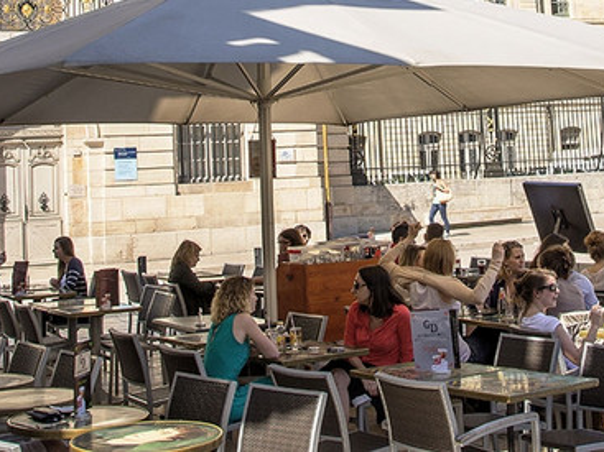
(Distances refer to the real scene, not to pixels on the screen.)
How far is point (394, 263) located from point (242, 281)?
2.47 meters

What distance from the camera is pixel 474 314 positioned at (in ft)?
25.7

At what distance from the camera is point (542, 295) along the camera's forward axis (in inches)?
260

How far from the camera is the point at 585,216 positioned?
10499 millimetres

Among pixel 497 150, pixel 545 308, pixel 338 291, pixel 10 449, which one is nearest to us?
pixel 10 449

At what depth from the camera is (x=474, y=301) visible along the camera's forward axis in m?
7.56

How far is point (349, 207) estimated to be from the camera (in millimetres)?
25213

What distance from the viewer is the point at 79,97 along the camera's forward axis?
8466 mm

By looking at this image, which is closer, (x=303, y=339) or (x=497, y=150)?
(x=303, y=339)

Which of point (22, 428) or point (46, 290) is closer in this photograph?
point (22, 428)

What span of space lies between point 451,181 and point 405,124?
3670 mm

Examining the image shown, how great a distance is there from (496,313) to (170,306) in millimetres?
2935

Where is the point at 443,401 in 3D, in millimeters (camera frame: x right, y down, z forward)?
(545, 676, 4684)

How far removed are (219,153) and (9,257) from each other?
422 cm

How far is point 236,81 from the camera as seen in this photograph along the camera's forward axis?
7.34 meters

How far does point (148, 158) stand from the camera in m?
22.1

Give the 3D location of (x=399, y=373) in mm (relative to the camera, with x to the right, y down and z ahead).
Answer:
(452, 686, 5666)

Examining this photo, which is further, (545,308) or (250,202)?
(250,202)

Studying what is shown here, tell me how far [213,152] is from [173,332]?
1438 centimetres

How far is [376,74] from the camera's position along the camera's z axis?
6.66m

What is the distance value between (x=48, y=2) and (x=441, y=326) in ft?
60.4

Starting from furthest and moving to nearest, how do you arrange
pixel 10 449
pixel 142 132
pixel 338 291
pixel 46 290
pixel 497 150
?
pixel 497 150 → pixel 142 132 → pixel 46 290 → pixel 338 291 → pixel 10 449

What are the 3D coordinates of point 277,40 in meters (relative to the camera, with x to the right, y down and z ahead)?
(-0.10, -0.74, 4.91)
